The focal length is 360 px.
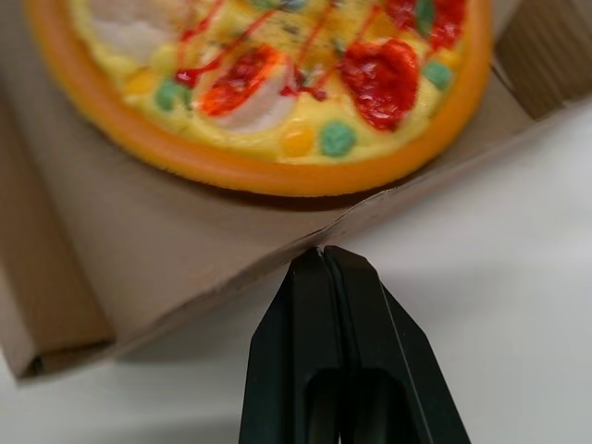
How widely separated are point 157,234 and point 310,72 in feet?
0.25

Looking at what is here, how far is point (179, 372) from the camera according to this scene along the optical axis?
0.11 metres

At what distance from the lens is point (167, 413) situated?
0.11 meters

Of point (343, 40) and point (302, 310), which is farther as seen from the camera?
point (343, 40)

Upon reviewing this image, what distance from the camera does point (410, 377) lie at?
0.186 ft

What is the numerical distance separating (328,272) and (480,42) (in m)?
0.12

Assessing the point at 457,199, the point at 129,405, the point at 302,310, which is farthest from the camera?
the point at 457,199

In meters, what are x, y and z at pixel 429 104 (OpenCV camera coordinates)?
(0.047, -0.042, 0.127)

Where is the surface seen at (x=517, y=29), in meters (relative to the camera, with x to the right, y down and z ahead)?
(0.095, -0.084, 0.153)

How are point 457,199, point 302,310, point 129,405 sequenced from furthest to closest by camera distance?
point 457,199, point 129,405, point 302,310

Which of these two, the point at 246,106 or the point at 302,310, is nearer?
the point at 302,310

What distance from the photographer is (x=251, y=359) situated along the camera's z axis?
63 mm

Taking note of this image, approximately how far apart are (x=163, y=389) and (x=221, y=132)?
0.08m

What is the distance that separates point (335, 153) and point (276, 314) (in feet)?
0.21

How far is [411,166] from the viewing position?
0.414 ft

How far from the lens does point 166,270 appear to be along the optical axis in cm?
12.2

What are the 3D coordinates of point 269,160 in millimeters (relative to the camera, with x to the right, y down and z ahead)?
(-9, -20, 115)

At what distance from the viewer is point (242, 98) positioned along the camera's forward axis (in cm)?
11.5

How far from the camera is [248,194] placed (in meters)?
0.13

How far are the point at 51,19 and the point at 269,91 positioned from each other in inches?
2.98

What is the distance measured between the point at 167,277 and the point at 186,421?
1.78 inches

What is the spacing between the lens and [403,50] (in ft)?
0.41

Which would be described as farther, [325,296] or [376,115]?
[376,115]
